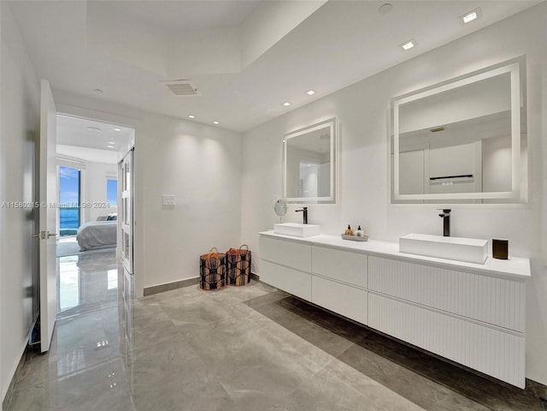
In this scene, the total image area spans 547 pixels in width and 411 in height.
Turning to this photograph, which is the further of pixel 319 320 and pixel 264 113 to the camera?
pixel 264 113

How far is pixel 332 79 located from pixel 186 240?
292 centimetres

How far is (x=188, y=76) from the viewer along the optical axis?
2398 mm

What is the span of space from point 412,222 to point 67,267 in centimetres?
593

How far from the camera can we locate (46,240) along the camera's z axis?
201 centimetres

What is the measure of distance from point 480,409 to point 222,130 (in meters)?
4.18

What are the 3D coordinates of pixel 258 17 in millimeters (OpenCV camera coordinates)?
(-131, -1642, 2064)

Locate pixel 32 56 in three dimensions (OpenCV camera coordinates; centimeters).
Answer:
(-214, -131, 209)

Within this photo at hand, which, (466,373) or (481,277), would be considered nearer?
(481,277)

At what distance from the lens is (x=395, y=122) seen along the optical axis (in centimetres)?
221

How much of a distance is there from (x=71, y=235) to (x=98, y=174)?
2.30m

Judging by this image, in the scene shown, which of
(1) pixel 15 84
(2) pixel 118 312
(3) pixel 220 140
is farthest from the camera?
(3) pixel 220 140

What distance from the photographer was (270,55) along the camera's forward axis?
6.65 feet

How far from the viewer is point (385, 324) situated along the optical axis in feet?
6.07

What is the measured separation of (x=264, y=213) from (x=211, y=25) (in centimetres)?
245

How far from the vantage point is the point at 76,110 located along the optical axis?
2777 millimetres

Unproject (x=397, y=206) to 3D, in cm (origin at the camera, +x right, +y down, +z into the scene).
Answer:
(117, 1, 222)

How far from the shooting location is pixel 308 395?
1562 millimetres

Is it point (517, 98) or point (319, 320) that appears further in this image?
point (319, 320)

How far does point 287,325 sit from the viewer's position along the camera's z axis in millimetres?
2467

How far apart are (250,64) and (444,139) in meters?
1.80

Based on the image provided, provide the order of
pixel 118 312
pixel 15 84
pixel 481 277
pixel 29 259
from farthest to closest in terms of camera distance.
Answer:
pixel 118 312 → pixel 29 259 → pixel 15 84 → pixel 481 277

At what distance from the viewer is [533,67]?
1.57 meters
